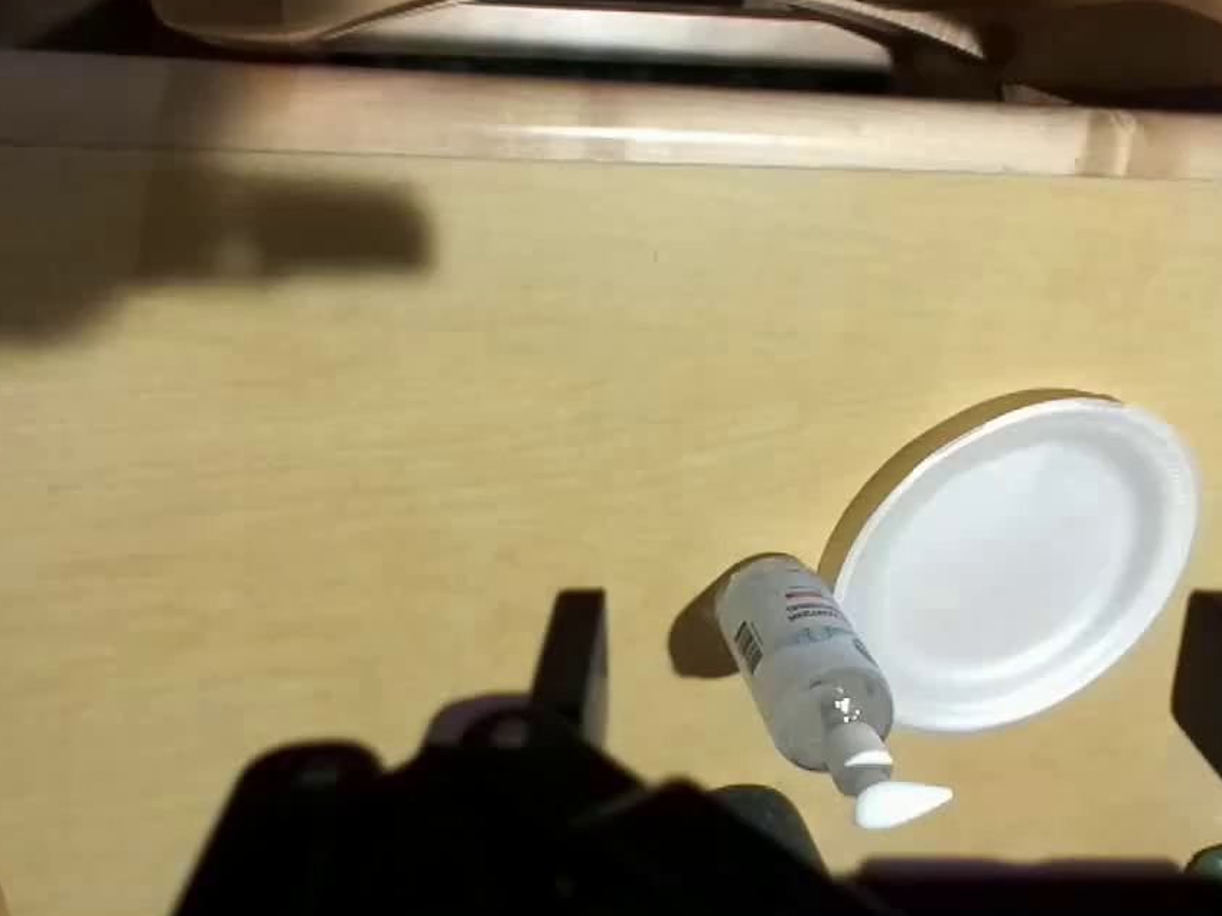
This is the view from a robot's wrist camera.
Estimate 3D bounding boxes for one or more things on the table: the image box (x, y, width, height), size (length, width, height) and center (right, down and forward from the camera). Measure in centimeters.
clear pump bottle: [714, 555, 238, 274]; [5.5, 3.8, 15.0]; [9.0, 9.7, 47.8] cm

